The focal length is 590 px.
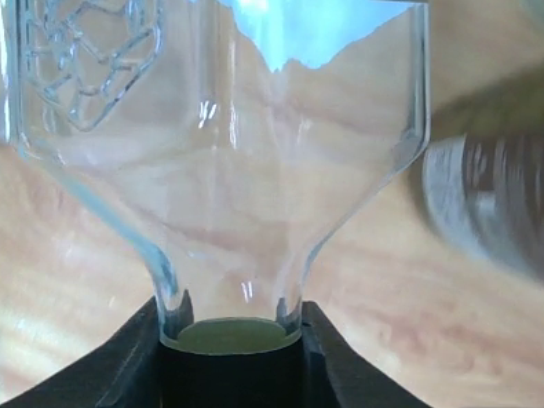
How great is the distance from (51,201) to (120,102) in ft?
0.619

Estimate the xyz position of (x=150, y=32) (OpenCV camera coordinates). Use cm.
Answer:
(-1.9, -2.7, 9.6)

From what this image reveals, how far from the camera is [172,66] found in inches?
3.81

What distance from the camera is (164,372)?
113mm

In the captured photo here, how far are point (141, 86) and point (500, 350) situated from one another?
0.237 m

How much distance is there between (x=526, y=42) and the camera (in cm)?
27.0

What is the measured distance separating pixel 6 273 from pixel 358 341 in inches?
6.58

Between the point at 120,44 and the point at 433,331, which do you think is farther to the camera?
the point at 433,331

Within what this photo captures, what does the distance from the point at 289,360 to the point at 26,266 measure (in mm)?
198

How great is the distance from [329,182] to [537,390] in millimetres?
226

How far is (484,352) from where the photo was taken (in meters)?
0.275

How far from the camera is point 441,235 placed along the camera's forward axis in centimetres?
27.1

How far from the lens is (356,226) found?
0.272 m

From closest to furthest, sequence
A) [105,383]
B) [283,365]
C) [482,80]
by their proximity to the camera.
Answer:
[105,383], [283,365], [482,80]

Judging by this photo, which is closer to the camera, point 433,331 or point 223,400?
point 223,400

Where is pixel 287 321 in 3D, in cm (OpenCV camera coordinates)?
(0.3, 2.3, 11.2)

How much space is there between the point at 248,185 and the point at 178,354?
0.035 metres

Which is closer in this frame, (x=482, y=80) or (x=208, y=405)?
(x=208, y=405)

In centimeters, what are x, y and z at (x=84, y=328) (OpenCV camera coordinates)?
(-8.8, 5.8, 27.2)

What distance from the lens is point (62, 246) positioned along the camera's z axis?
27.0cm

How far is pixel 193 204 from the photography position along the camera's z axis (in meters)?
0.103

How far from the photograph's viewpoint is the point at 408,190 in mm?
271

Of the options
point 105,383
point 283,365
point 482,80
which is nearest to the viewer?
point 105,383
